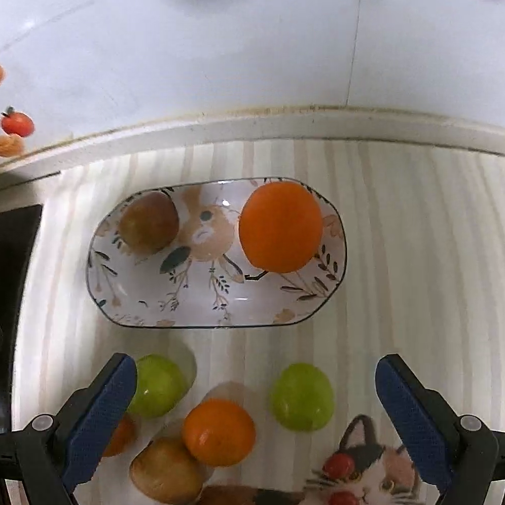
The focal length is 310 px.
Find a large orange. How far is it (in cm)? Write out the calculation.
Location: (281, 217)
Edge pixels: (280, 181), (280, 273)
Size in the image = 273 - 181 = 92 px
Physical size ≈ 8.0 cm
Distance from the camera = focal length · physical size / size in the image = 310 · 8.0 / 92 = 27.0 cm
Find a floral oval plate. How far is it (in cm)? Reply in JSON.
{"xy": [202, 281], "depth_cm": 32.0}
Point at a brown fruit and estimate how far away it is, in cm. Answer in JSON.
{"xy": [165, 471], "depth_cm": 21.6}
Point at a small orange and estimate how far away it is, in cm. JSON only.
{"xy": [219, 434], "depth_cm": 23.4}
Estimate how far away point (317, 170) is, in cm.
35.8
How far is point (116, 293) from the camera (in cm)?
31.9
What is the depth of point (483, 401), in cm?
24.9
